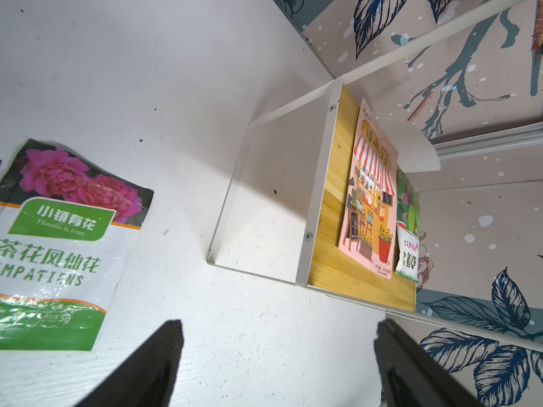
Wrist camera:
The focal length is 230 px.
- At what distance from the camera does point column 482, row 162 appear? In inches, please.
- 26.3 inches
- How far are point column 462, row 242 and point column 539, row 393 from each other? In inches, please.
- 12.9 inches
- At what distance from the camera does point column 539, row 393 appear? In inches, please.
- 19.1 inches
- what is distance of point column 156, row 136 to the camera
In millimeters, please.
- 264 millimeters
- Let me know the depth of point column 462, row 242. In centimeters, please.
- 64.9 centimeters
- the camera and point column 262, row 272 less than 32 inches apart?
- yes
